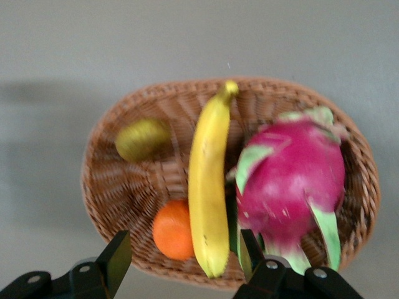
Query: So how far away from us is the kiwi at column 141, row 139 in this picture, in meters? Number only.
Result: 0.29
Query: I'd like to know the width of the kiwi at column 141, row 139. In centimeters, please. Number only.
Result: 5
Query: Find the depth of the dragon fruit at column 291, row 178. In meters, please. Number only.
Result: 0.20
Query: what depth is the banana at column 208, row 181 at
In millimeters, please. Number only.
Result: 266
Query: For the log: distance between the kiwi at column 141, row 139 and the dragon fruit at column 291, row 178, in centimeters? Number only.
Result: 18
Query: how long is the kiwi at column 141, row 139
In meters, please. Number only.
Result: 0.07
